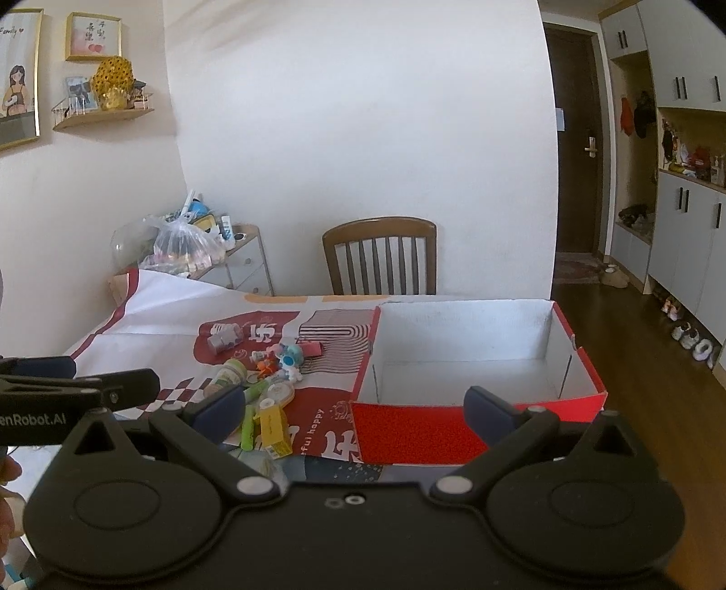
The straight-line distance between the wall shelf near 102,113 and the surface at 561,70 is 307.2 centimeters.
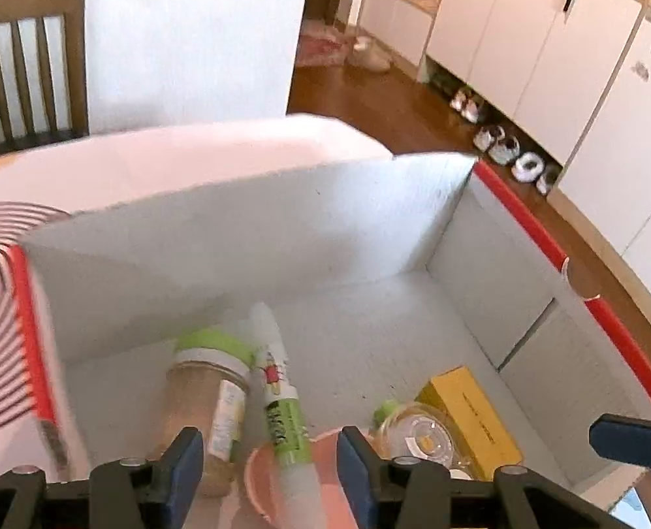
The straight-line distance between the surface at 106,93 and the counter near 178,148 is 73.6 centimeters.
